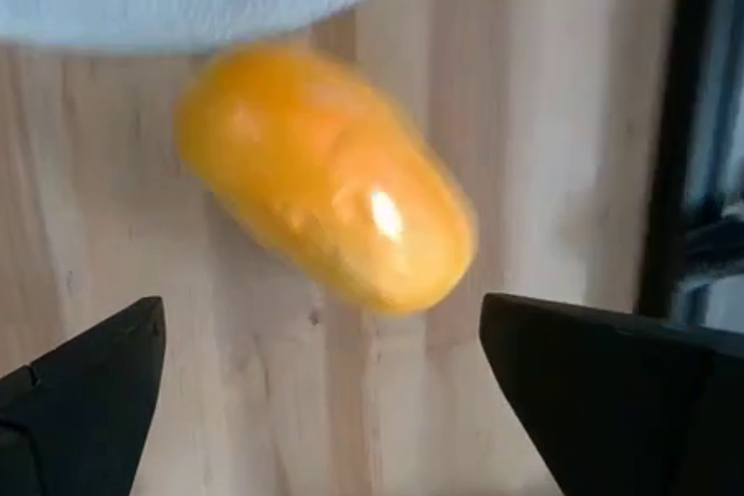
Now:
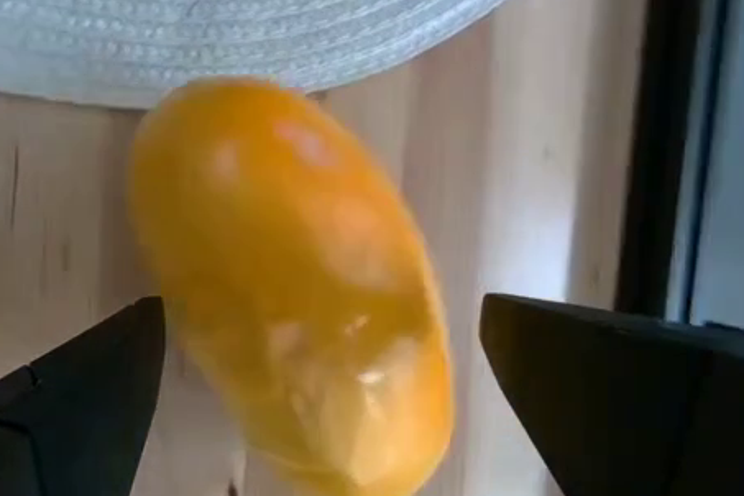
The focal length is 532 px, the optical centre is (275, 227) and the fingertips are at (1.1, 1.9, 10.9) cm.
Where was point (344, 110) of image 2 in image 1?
[369, 23]
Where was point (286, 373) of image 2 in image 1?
[311, 238]
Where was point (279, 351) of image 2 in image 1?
[301, 227]
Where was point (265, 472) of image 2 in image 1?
[337, 301]
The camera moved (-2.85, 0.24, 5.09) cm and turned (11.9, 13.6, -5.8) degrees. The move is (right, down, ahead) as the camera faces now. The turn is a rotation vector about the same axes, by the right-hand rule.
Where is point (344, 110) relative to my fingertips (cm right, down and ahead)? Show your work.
Match in image 1: (369, 23)
Lens distortion: small
Corrected for the turn = (369, 23) rotated by (-11.9, -13.6, 5.8) degrees = (253, 148)
Shift in x = 253 − 344 = -91 px
Pixels from centre = 253 − 275 = -22 px
Depth = (focal length × move right − pixels from centre × move ahead) / shift = (532 × (-2.85) − (-22) × 5.09) / (-91) = (-1516.2 − (-111.98)) / (-91) = -1404.22 / (-91) = 15.4 cm
Right of the camera = (x − centre x) × depth / focal length = (344 − 275) × 15.4 / 532 = 2.0 cm
Down from the camera = (y − centre y) × depth / focal length = (110 − 227) × 15.4 / 532 = -3.4 cm
Offset = (right, down, depth) − fingertips = (2.0, -3.4, 15.4) − (1.1, 1.9, 10.9) = (0.9, -5.3, 4.5) cm
Between the fingers? no
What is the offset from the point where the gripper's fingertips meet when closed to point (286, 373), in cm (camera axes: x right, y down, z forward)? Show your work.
Match in image 1: (311, 238)
Lens distortion: small
Corrected for the turn = (311, 238) rotated by (-11.9, -13.6, 5.8) degrees = (176, 349)
Shift in x = 176 − 286 = -110 px
Pixels from centre = 176 − 275 = -99 px
Depth = (focal length × move right − pixels from centre × move ahead) / shift = (532 × (-2.85) − (-99) × 5.09) / (-110) = (-1516.2 − (-503.91)) / (-110) = -1012.29 / (-110) = 9.2 cm
Right of the camera = (x − centre x) × depth / focal length = (286 − 275) × 9.2 / 532 = 0.2 cm
Down from the camera = (y − centre y) × depth / focal length = (373 − 227) × 9.2 / 532 = 2.5 cm
Offset = (right, down, depth) − fingertips = (0.2, 2.5, 9.2) − (1.1, 1.9, 10.9) = (-0.9, 0.6, -1.7) cm
Between the fingers? yes
